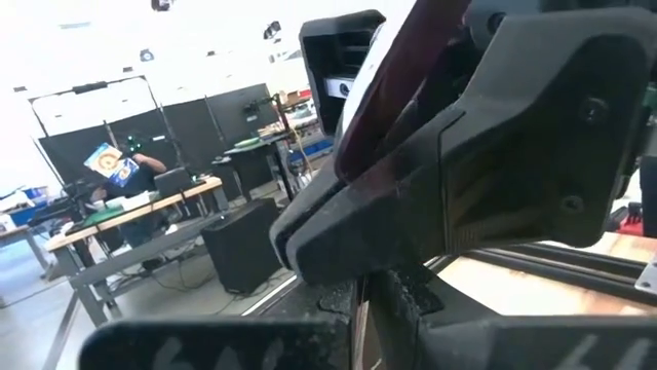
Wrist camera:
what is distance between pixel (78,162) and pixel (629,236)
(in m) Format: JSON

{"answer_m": 3.913}

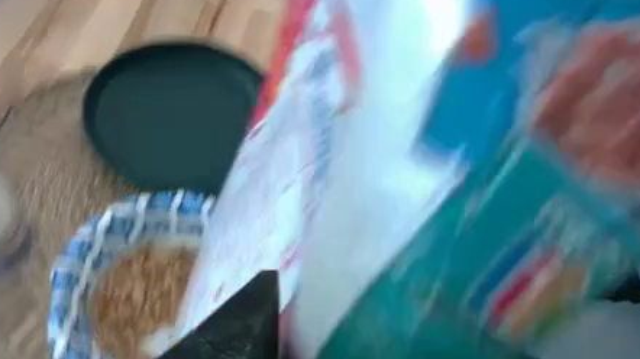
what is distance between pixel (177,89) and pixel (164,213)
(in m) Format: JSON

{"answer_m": 0.163}

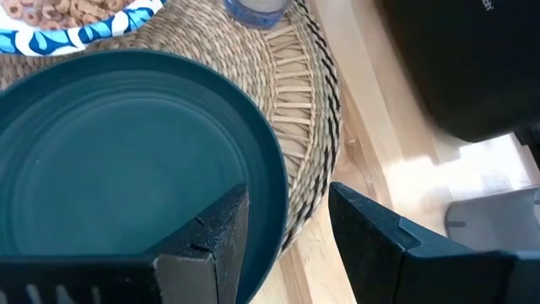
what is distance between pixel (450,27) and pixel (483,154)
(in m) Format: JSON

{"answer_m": 0.153}

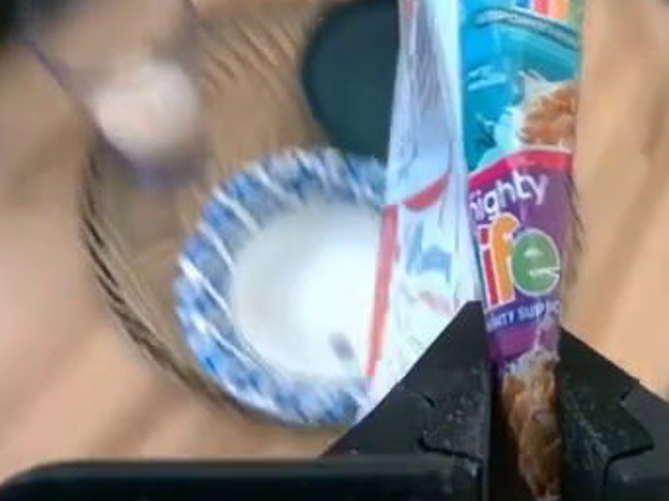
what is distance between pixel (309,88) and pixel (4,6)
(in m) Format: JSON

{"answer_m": 0.222}

